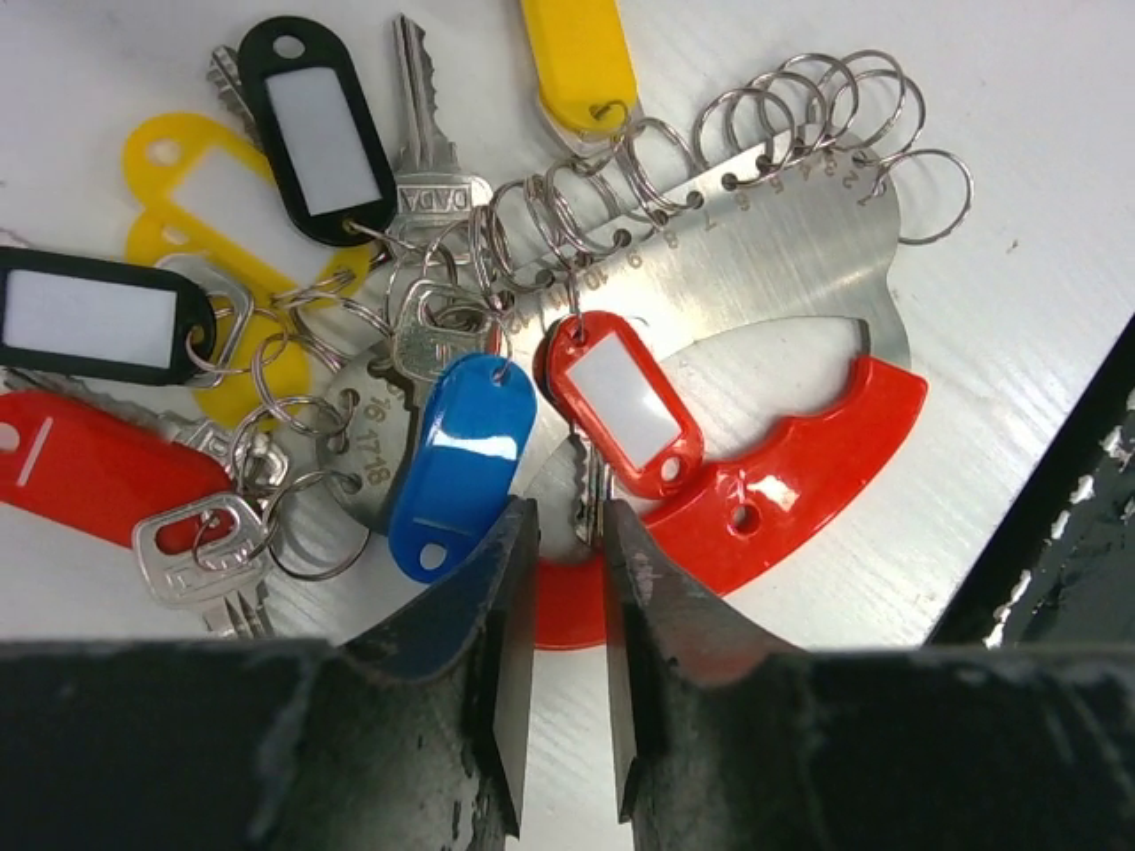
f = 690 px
Query: If the black tag at x=297, y=71 slid steadily leftward across the picture while the yellow tag at x=577, y=39 stayed put, would their side-to-side gap shrink at first?
Result: No.
Query: Which way, right or left in the image, would the red tag at x=84, y=468 be shoved if the black tag at x=297, y=71 were pushed straight into it?
Result: Left.
Query: Sorting the yellow tag at x=577, y=39 and the red tag at x=84, y=468 by pixel x in ascending order, which comes first, the red tag at x=84, y=468 or the yellow tag at x=577, y=39?
Result: The red tag.
